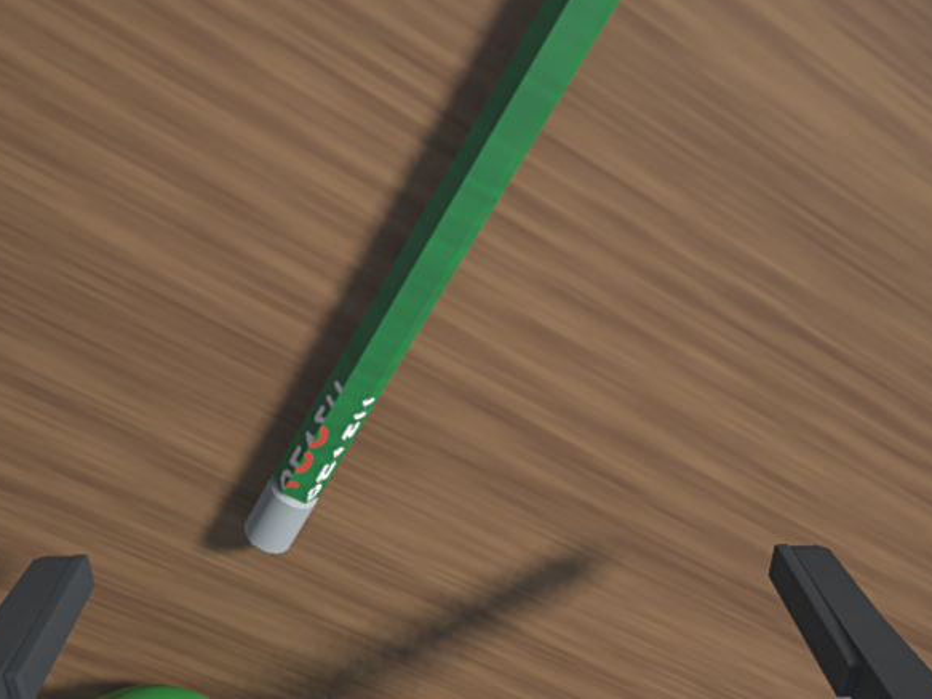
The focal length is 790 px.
> What's the remaining forward stroke to the pencil at (450, 223)?
1.1 centimetres
> Which way should I jog the tool to line it up with point (908, 487), left or right?
A: right
B: left
A: right
> Tell me whether point (672, 51) is left or right of the end effector.
A: right
B: left
A: right
